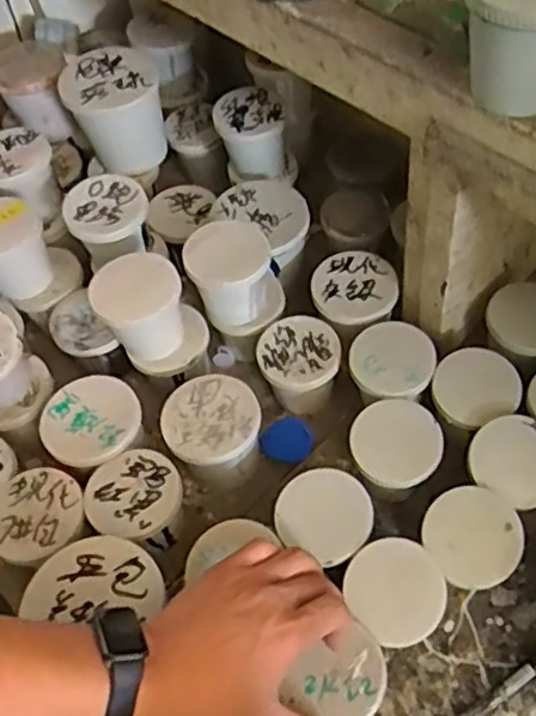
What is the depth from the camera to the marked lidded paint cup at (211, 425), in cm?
62.8
